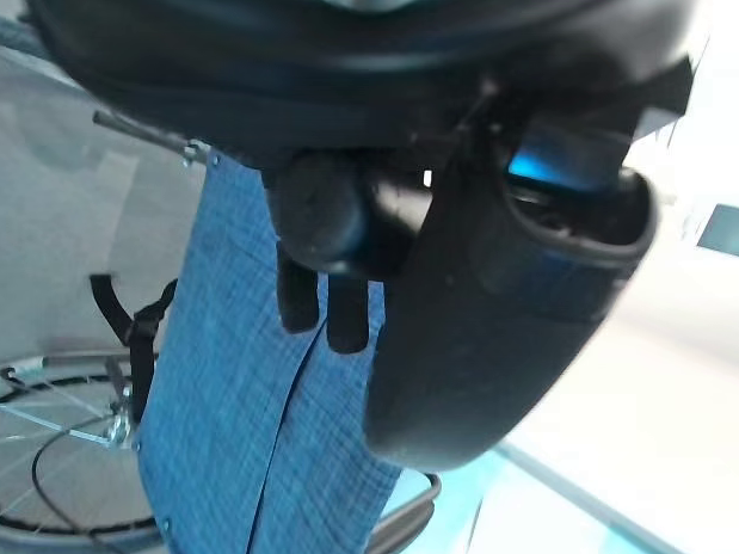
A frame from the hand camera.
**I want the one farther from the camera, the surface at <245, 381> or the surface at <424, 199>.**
The surface at <245, 381>

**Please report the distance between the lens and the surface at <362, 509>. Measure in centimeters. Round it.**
21 centimeters

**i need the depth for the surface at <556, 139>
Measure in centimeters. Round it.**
4 centimeters

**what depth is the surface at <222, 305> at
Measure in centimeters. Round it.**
33 centimeters

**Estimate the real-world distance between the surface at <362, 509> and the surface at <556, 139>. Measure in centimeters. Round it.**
22 centimeters

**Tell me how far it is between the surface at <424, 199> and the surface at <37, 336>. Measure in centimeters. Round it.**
80 centimeters

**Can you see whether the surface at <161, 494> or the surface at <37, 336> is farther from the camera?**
The surface at <37, 336>

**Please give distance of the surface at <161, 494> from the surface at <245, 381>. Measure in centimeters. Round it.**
16 centimeters

